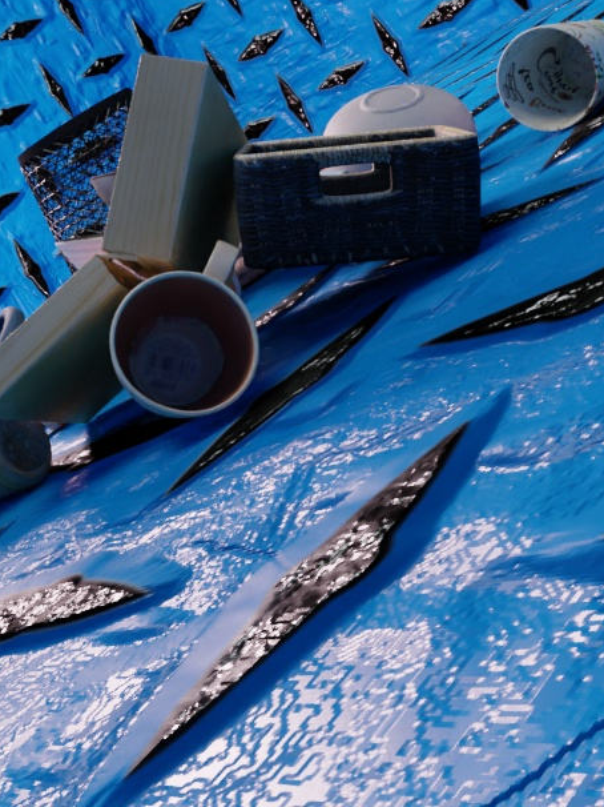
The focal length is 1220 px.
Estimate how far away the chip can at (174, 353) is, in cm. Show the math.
Edge pixels: (107, 344), (259, 344)
Real size across the view ≈ 13.3 cm
Size in the image = 259 - 107 = 152 px
Distance from the camera = focal length × real size / size in the image = 1220 × 13.3 / 152 = 106.8 cm
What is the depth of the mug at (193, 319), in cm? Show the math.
Edge pixels: (217, 242), (217, 412)
Real size across the view ≈ 10.2 cm
Size in the image = 412 - 242 = 170 px
Distance from the camera = focal length × real size / size in the image = 1220 × 10.2 / 170 = 73.2 cm
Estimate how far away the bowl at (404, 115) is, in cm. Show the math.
Edge pixels: (322, 172), (473, 118)
Real size across the view ≈ 14.1 cm
Size in the image = √((473 - 322)² + (172 - 118)²) = 160 px
Distance from the camera = focal length × real size / size in the image = 1220 × 14.1 / 160 = 107.5 cm
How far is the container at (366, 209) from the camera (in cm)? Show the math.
Edge pixels: (235, 209), (481, 189)
Real size across the view ≈ 16.1 cm
Size in the image = √((481 - 235)² + (209 - 189)²) = 247 px
Distance from the camera = focal length × real size / size in the image = 1220 × 16.1 / 247 = 79.5 cm
